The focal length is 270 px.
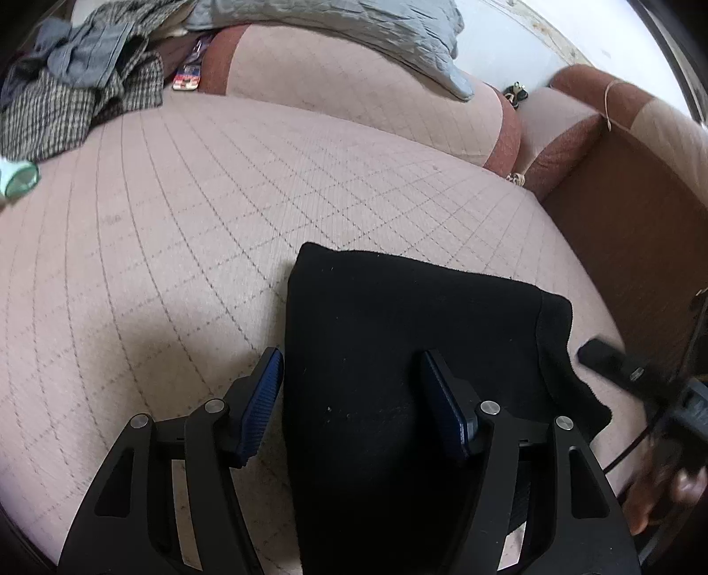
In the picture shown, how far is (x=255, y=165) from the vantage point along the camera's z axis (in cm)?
25.7

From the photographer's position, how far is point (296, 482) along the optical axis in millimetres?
90

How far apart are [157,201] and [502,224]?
1.418ft

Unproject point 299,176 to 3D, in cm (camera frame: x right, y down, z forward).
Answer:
(-5.3, -11.8, 26.4)

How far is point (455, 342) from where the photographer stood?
0.436ft

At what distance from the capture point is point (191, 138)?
26.2 cm

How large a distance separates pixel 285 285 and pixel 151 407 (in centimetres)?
11.2

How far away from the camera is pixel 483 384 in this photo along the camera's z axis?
12.5 centimetres

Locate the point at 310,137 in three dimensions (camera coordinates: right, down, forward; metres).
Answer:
(-0.057, -0.215, 0.341)

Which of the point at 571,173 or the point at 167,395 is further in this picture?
the point at 571,173

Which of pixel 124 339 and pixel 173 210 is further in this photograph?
pixel 173 210

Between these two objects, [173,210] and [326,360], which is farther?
[173,210]

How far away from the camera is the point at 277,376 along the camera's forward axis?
109 millimetres

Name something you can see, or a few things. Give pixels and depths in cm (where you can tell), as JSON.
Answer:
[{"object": "brown armrest", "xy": [628, 212]}, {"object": "grey quilted blanket", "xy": [354, 31]}, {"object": "black pants", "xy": [398, 354], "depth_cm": 12.2}, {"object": "pink quilted sofa seat", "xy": [199, 220], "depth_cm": 18.5}]

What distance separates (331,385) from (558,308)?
0.164 metres

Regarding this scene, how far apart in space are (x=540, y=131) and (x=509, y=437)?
32.52 inches

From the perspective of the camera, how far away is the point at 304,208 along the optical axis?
0.233 metres

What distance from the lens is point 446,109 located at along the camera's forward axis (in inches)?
18.78
